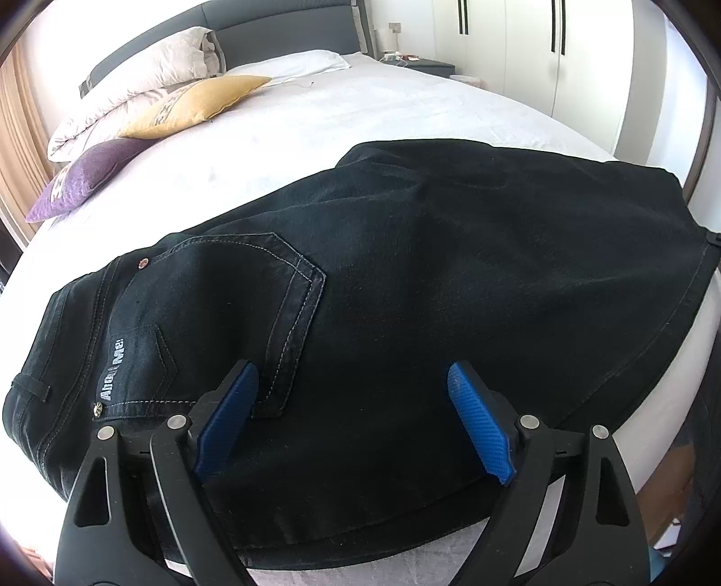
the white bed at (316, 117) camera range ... 15.5 in.
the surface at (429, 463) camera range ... 3.6 in.
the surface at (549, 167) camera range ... 8.6 in.
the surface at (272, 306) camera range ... 5.3 in.
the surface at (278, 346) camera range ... 4.8 in.
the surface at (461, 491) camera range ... 3.3 in.
